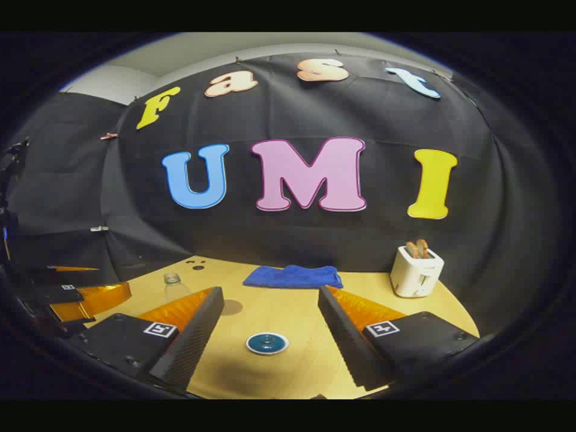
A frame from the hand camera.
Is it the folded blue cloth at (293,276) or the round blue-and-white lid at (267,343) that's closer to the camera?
The round blue-and-white lid.
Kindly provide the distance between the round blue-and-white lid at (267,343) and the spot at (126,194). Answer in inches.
~41.3 inches.
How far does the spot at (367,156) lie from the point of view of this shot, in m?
~0.577 metres.
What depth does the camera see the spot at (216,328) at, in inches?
~15.0 inches.
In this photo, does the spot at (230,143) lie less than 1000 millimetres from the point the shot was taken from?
Yes.
